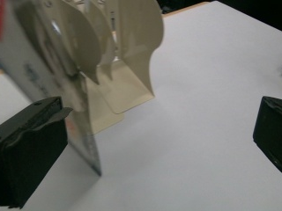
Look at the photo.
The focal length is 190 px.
Operator: The magazine at pixel (42, 84) or the spot at (259, 81): which one is farther away from the camera?
A: the spot at (259, 81) B: the magazine at pixel (42, 84)
Robot: A: the spot at (259, 81)
Operator: Would you say the spot at (158, 161) or the spot at (9, 163) is farther from the camera?
A: the spot at (9, 163) B: the spot at (158, 161)
Robot: B: the spot at (158, 161)
Operator: Tell me if the spot at (175, 91) is nearer to the camera than 60 centimeters.
A: No B: Yes
Robot: B: Yes
Operator: Between the spot at (219, 192) and the spot at (254, 150), which is further from where the shot was taken?
A: the spot at (219, 192) B: the spot at (254, 150)
Robot: B: the spot at (254, 150)
Operator: How far does the spot at (85, 170) lie from the point of view of this shot?
A: 28 centimeters B: 40 centimeters
Robot: A: 28 centimeters
